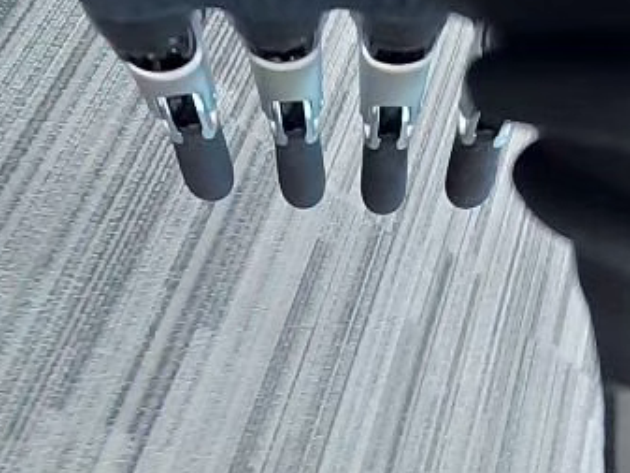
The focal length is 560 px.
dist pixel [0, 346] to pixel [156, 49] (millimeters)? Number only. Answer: 486
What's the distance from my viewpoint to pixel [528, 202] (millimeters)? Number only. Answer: 66
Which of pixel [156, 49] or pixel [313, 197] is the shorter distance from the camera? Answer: pixel [156, 49]
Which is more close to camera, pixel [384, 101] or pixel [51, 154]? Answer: pixel [384, 101]
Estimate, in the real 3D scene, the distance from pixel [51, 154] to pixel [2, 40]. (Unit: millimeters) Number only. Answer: 106
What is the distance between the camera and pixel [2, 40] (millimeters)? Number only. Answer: 567
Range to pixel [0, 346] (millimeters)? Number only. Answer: 521
